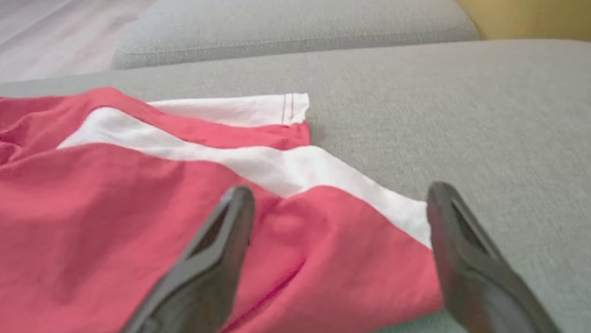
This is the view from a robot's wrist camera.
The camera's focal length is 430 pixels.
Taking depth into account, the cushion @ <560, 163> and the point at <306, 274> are 179 mm apart.
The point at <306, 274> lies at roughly 164 mm from the camera.
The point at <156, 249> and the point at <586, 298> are 180 mm apart.
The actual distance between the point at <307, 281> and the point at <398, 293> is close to 37 mm.
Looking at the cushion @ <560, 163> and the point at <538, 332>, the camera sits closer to the point at <538, 332>.
